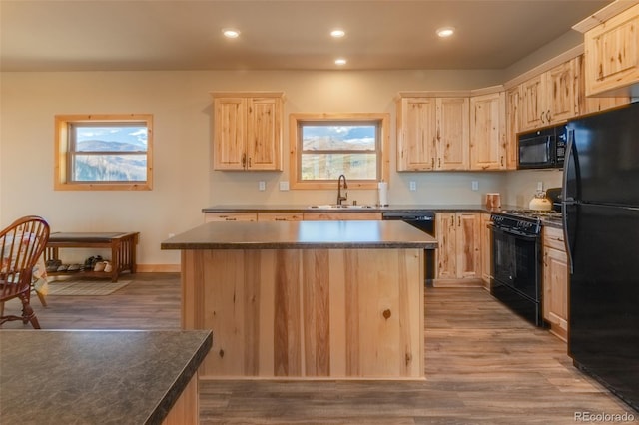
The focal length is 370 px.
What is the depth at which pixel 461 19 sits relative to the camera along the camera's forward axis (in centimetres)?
350

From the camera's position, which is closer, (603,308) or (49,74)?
(603,308)

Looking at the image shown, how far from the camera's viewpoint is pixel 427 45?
13.5 ft

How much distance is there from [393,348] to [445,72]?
4.05 meters

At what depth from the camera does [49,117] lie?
16.6 feet

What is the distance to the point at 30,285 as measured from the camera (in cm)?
305

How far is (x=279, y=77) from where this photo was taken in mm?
4973

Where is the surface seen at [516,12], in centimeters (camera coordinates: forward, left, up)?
(335, -179, 182)

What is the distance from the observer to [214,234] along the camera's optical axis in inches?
86.6

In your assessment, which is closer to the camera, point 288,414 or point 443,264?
point 288,414

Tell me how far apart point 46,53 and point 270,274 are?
14.2ft

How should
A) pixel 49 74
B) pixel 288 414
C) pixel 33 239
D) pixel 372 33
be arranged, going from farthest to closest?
pixel 49 74
pixel 372 33
pixel 33 239
pixel 288 414

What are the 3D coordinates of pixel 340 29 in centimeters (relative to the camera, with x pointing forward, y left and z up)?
(370, -21, 183)

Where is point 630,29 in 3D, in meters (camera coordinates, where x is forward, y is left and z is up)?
(2.23, -1.88, 1.11)

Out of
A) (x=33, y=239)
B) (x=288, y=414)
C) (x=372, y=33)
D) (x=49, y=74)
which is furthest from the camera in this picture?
(x=49, y=74)

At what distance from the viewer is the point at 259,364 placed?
2.22 m

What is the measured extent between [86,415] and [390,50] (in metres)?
4.49

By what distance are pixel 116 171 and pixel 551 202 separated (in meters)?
5.42

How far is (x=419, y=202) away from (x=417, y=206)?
0.83ft

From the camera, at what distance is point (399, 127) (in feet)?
15.5

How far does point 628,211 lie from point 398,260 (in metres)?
1.18

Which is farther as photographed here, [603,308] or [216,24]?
[216,24]

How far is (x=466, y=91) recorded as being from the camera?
4.59m
